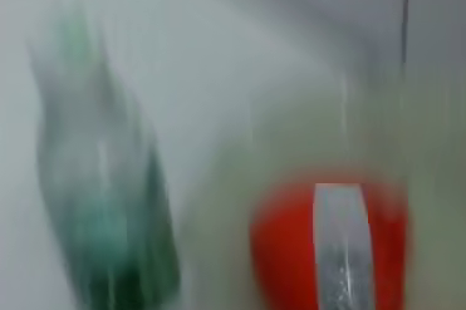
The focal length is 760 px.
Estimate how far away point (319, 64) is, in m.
0.56
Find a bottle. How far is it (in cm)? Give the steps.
Location: (101, 180)
Opposite edges: (41, 182), (155, 155)
Size in pixels = √((155 − 41)² + (182 − 155)²) = 117 px
Physical size ≈ 5.5 cm
Distance = focal length × physical size ÷ size in pixels = 760 × 5.5 ÷ 117 = 35.7 cm
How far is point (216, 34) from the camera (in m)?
0.61
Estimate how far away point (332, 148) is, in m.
0.47
